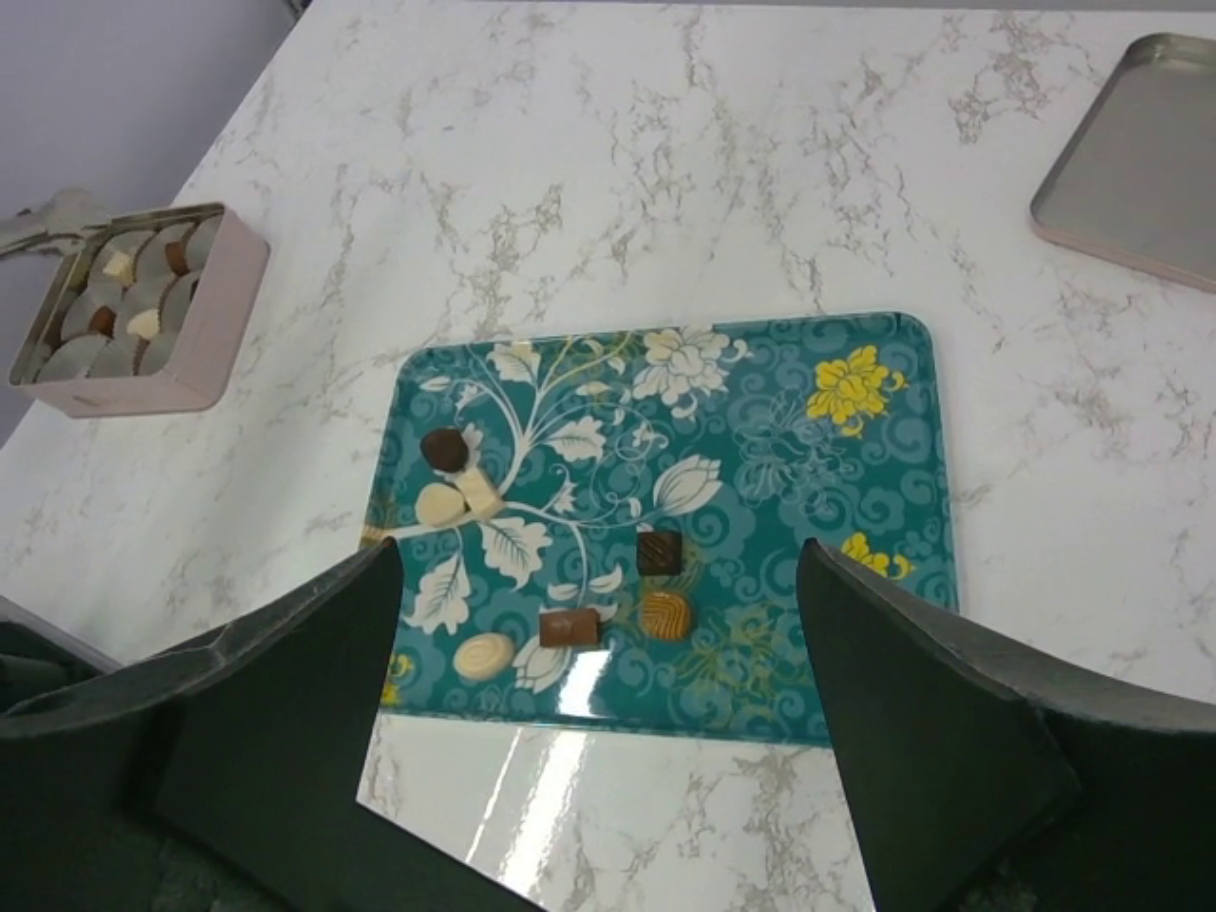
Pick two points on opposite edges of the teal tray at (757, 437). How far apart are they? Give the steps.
True size: about 26.7 cm
Edge pixels: (642, 332), (673, 734)
Size in the image = sqrt((673 - 642)^2 + (734 - 332)^2) = 403 px
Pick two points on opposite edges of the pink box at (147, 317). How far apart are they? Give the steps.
True size: about 20.7 cm
Edge pixels: (100, 415), (201, 206)
Size in the image = sqrt((201 - 100)^2 + (415 - 206)^2) = 232 px
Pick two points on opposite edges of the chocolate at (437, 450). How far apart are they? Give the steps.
True size: about 3.4 cm
Edge pixels: (420, 450), (468, 450)
Size in the image = 468 - 420 = 48 px
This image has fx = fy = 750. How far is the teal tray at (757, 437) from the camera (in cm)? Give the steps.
Distance = focal length * true size / size in the image = 750 * 26.7 / 403 = 49.7 cm
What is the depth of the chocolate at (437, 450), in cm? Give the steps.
Distance = focal length * true size / size in the image = 750 * 3.4 / 48 = 53.1 cm
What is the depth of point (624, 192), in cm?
59.8
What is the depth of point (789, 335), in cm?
49.6
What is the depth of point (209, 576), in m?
0.558
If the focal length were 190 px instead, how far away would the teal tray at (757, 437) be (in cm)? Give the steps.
Distance = focal length * true size / size in the image = 190 * 26.7 / 403 = 12.6 cm
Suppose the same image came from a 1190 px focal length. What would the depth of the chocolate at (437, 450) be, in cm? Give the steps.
Distance = focal length * true size / size in the image = 1190 * 3.4 / 48 = 84.3 cm
